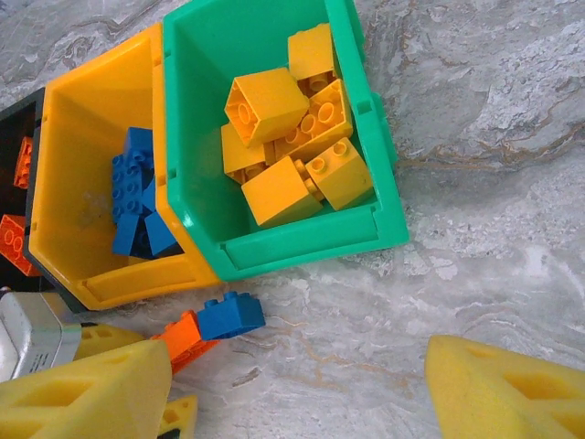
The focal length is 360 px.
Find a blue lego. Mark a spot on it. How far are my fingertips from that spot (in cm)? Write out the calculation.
Where the fingertips would meet: at (297, 355), depth: about 9.3 cm
Blue lego: at (228, 319), depth: about 22.3 cm
Forward = object depth - fingertip depth = 22.3 - 9.3 = 13.0 cm
Right of the fingertips: about -4.2 cm
Down from the fingertips: about 2.7 cm
Distance = sqrt(forward^2 + right^2 + down^2) = sqrt(13.0^2 + (-4.2)^2 + 2.7^2) = 13.9 cm
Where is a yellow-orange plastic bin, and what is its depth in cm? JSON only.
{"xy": [114, 93], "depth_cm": 28.9}
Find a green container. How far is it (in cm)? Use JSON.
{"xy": [218, 40], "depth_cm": 25.5}
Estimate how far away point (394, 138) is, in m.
0.240
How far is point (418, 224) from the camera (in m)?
0.221
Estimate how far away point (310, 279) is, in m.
0.241
